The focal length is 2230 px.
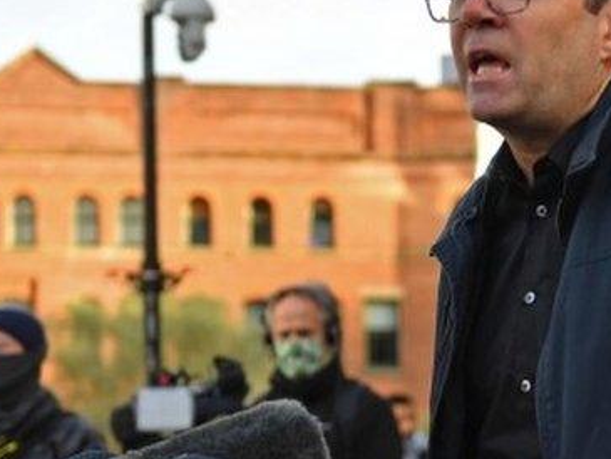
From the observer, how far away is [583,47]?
3.46 m

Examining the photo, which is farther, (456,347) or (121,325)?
(121,325)

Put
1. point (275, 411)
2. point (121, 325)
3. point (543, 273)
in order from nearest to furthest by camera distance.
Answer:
point (275, 411) < point (543, 273) < point (121, 325)

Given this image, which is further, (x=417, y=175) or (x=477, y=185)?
(x=417, y=175)

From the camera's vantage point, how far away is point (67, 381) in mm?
62598

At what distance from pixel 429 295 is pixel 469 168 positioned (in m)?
4.34

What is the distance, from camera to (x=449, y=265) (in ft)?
11.9

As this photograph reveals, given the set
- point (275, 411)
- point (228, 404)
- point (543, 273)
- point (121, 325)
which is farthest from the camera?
point (121, 325)

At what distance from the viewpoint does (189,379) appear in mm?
12091

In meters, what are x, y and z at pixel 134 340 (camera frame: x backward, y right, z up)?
(-62.32, -4.75, -3.10)

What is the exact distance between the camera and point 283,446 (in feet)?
9.47

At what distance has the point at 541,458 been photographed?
3.36 meters

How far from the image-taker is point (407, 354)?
231 feet

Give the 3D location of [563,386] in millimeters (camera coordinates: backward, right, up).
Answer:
(-3174, 369, -224)

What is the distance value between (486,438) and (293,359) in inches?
198

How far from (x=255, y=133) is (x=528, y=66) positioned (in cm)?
6835

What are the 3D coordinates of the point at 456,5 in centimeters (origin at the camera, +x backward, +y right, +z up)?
(-353, 24, 35)

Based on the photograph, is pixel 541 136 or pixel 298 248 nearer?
pixel 541 136

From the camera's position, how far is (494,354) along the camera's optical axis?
3.52 metres

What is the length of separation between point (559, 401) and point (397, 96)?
6879 centimetres

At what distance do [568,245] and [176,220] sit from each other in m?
67.8

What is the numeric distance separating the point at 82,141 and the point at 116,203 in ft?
7.26

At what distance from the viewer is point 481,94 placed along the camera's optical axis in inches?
136
